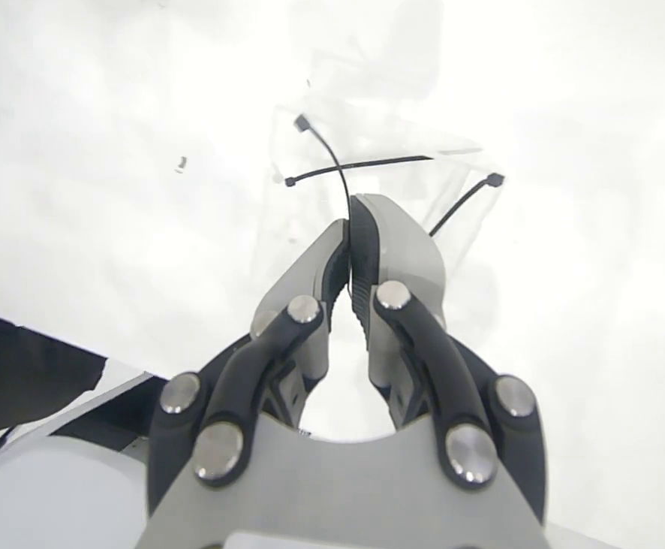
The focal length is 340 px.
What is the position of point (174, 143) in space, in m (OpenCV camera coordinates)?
(-0.089, -0.075, 0.183)

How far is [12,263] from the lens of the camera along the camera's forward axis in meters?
0.273

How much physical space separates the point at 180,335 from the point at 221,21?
0.224 m

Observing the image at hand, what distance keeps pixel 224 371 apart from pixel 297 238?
0.432 ft

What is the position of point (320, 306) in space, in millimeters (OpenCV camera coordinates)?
(-2, 7, 85)

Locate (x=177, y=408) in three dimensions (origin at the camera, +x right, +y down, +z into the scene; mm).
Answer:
(-30, 25, 75)

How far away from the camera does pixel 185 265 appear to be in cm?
23.6

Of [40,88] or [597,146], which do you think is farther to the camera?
[40,88]

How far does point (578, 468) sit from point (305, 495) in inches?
11.41

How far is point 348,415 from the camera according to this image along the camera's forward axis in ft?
0.951

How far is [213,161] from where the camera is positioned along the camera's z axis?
0.604 feet

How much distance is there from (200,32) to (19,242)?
8.53 inches

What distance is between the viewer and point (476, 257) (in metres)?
0.183

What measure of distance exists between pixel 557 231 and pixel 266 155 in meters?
0.158

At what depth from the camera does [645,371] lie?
0.202 metres

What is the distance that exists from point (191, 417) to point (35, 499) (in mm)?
360

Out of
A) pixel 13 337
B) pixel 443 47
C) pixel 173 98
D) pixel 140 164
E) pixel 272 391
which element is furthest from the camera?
pixel 13 337

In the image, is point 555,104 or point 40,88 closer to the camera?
point 555,104

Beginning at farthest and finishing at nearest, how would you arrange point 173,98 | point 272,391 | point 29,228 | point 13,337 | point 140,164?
point 13,337
point 29,228
point 140,164
point 173,98
point 272,391

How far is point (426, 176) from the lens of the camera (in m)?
0.162

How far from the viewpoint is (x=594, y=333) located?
195 millimetres

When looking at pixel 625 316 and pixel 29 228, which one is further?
pixel 29 228

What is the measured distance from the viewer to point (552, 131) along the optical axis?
137 mm
